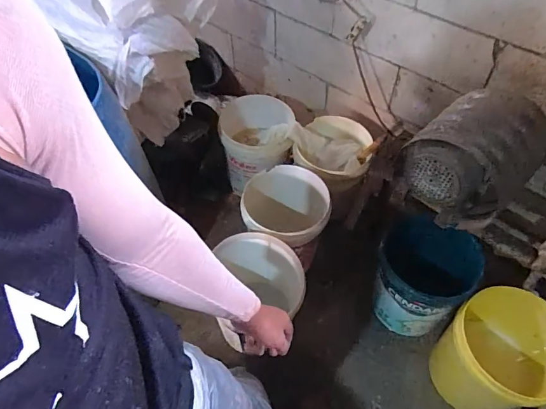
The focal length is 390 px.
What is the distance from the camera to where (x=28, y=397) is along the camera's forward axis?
7.91 inches

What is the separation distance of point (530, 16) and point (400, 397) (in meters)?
1.195

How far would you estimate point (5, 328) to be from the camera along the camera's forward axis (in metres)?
0.184

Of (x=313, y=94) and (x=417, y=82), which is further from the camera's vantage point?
(x=313, y=94)

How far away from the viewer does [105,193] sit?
0.954ft

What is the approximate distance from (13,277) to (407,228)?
1.311m

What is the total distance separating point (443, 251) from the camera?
1297 mm

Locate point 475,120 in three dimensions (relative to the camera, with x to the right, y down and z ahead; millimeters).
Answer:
(503, -207, 958)

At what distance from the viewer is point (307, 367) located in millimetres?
1354

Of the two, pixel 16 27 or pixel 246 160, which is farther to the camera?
pixel 246 160

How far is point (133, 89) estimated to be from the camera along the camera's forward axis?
3.508 feet

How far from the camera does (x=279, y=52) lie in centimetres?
176.3

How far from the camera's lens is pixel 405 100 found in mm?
1450

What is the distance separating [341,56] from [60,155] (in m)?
1.478

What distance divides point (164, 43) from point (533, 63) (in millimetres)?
1017

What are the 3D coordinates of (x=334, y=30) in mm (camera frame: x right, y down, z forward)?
(232, -658, 1480)

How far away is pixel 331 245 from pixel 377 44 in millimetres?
756

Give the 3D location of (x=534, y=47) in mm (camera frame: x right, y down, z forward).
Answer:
(714, -428, 1050)

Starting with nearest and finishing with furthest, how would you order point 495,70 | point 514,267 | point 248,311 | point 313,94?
point 248,311 < point 495,70 < point 514,267 < point 313,94

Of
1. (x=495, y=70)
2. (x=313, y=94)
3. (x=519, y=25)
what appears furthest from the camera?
(x=313, y=94)

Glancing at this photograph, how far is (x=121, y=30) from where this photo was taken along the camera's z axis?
1.014 meters

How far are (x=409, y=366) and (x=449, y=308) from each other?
0.982ft

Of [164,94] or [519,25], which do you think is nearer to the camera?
[519,25]
